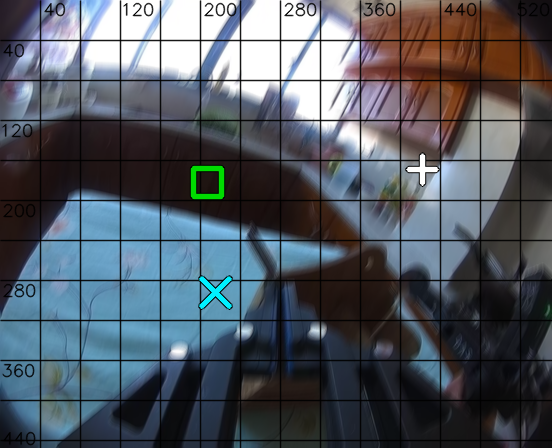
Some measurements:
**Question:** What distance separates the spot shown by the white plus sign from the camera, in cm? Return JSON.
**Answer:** {"value_cm": 103.1}

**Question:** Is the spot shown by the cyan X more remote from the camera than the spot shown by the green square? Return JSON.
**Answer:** {"value": false}

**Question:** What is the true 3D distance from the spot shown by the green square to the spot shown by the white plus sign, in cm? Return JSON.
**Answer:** {"value_cm": 127.1}

